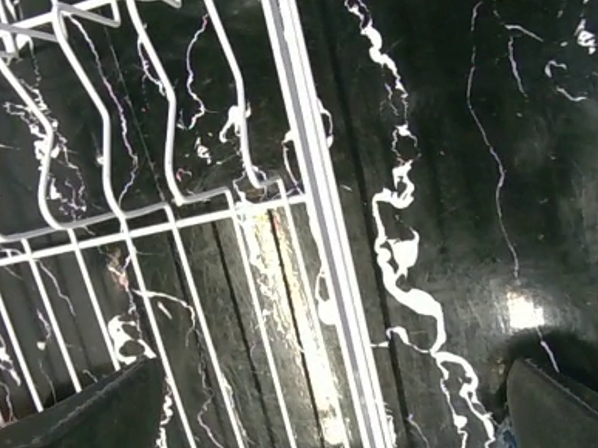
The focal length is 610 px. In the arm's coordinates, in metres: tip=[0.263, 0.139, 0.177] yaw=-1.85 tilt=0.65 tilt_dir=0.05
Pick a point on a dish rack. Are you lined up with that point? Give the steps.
Dish rack: pixel (6, 278)
Where the gripper would land if lowered vertically: (415, 250)
Gap right in the image ≈ -0.244 m
Gap up in the image ≈ -0.025 m
Image right, in the arm's axes = (cos(yaw), sin(yaw)) = (cos(-1.85), sin(-1.85)) = (-0.276, -0.961)
Image up, in the arm's axes = (-sin(yaw), cos(yaw)) = (0.961, -0.276)
Move = gap right × image right + gap up × image up = -0.244 × (-0.276, -0.961) + (-0.025) × (0.961, -0.276) = (0.043, 0.241) m
Goal = tip + move = (0.263, 0.139) + (0.043, 0.241) = (0.306, 0.380) m
Distance to move = √(0.043² + 0.241²) = 0.245 m
Lined up (within 0.02 m)? 0.245 ≥ 0.02, so no
